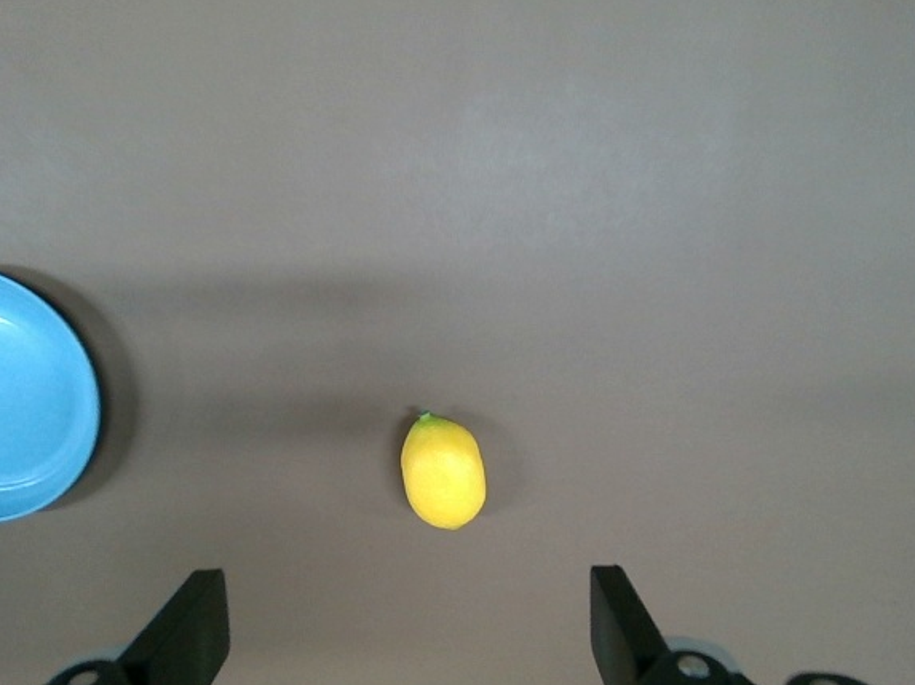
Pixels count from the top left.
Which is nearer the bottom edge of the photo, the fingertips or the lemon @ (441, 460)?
the fingertips
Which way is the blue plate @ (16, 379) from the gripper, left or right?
left
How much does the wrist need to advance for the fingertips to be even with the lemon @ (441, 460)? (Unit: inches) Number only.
10.7
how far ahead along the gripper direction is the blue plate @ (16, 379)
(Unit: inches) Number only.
12.3
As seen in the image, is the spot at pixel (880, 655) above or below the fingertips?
below
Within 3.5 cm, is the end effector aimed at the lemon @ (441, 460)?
no
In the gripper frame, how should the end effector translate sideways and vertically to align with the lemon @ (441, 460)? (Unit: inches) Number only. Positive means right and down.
(0.3, 2.0)
